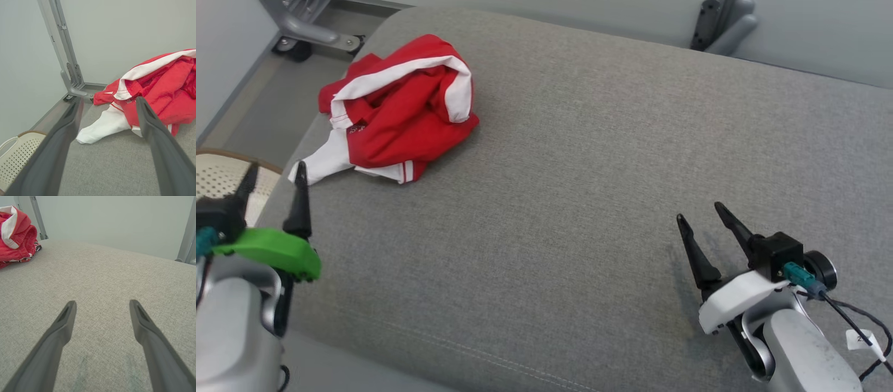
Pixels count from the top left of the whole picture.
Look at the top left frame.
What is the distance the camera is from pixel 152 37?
0.65 meters

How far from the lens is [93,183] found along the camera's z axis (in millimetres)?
216

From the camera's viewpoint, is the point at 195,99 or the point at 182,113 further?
the point at 195,99

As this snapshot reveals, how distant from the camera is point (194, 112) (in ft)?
0.69

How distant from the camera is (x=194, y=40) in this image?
1.922ft

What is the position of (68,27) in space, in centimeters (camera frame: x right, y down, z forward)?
(-18.6, -43.8, 81.5)

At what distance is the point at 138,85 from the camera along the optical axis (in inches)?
9.18

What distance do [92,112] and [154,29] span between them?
1.821 feet

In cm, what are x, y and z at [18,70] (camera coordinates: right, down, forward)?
(-36.9, -12.7, 62.7)

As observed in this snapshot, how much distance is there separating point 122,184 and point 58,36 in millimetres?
871

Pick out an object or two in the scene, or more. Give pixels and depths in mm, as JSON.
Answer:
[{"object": "pale wall", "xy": [135, 27], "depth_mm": 659}, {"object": "white perforated basket", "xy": [12, 160], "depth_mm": 576}]

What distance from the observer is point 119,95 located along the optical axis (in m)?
0.23

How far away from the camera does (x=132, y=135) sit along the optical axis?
0.849 ft

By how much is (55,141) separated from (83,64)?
3.018 feet

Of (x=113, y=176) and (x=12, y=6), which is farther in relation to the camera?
(x=12, y=6)

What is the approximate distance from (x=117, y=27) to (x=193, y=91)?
607 mm

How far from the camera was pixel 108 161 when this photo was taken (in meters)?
0.23

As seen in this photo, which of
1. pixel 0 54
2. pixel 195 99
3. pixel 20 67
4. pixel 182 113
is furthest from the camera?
pixel 20 67
